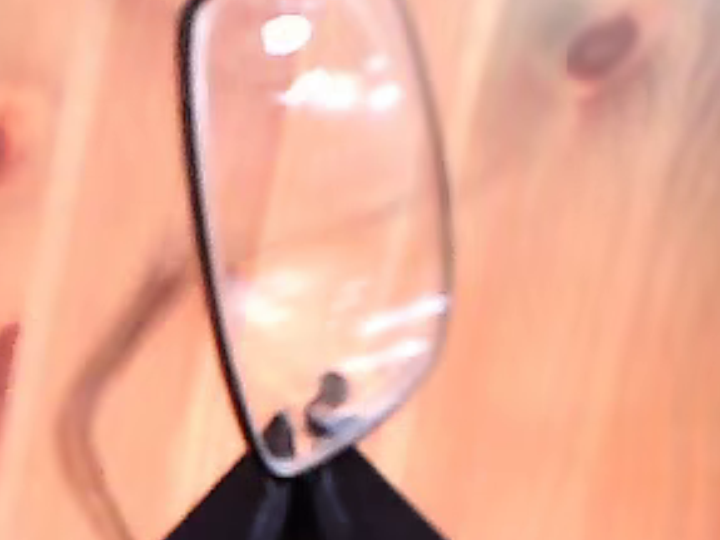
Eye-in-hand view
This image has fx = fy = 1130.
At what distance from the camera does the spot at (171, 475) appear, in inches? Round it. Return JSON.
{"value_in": 11}
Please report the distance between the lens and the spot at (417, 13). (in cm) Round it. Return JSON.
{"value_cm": 26}
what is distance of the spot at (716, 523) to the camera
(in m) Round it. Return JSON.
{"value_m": 0.25}
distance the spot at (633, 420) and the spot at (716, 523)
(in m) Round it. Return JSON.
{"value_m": 0.03}
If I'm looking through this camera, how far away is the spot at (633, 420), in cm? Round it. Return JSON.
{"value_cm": 25}
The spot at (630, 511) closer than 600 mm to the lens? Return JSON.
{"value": true}
